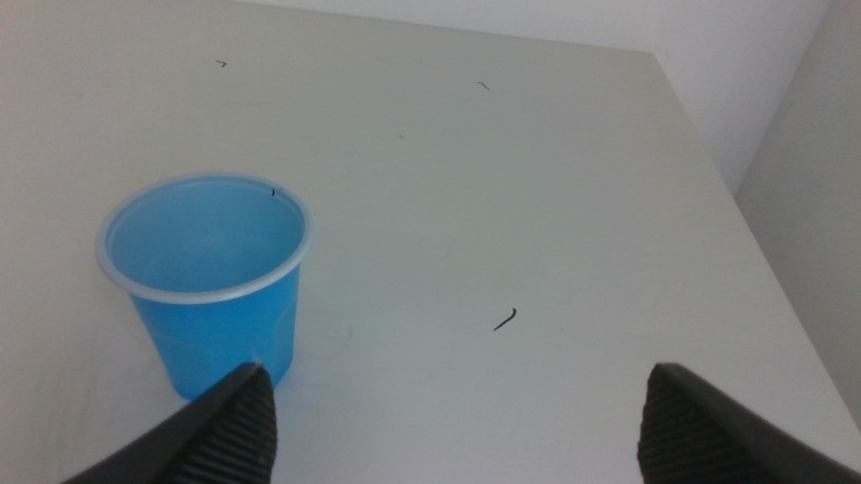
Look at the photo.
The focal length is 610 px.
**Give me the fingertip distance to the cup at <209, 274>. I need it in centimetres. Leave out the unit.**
16.5

